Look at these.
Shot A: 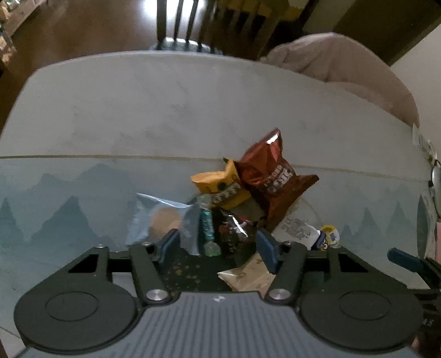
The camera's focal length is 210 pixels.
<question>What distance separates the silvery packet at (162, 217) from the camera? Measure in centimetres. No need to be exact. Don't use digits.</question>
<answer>twenty-two centimetres</answer>
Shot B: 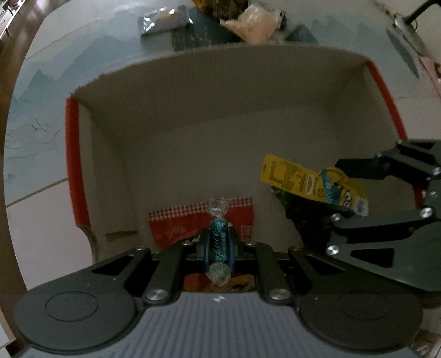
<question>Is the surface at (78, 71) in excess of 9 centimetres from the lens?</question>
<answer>yes</answer>
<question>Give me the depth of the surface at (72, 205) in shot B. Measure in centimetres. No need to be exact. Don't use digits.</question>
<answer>ten centimetres</answer>
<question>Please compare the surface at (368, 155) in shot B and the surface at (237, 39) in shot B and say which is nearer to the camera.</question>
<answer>the surface at (368, 155) in shot B</answer>
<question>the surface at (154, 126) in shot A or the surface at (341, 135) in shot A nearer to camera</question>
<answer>the surface at (154, 126) in shot A</answer>
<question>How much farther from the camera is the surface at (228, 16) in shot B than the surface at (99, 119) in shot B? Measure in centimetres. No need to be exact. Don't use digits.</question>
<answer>nine centimetres</answer>
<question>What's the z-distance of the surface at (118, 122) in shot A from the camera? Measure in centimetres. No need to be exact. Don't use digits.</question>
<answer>twenty-four centimetres</answer>
